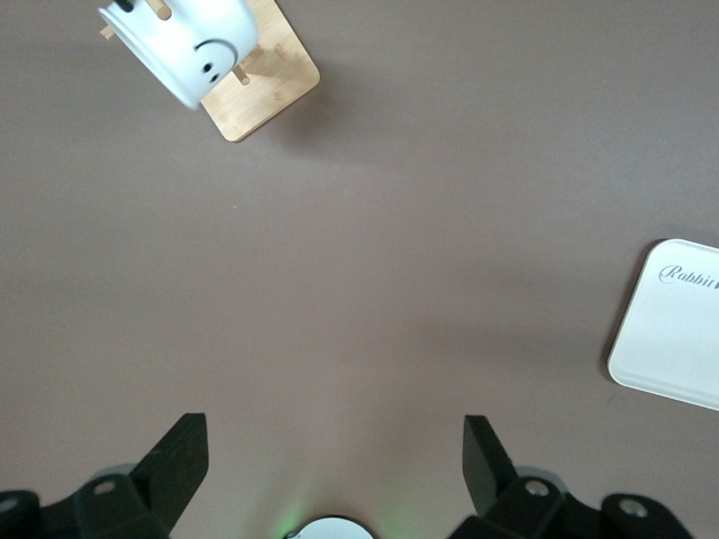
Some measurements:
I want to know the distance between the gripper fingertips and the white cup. From the end effector fingertips to the white cup it is 30.9cm.
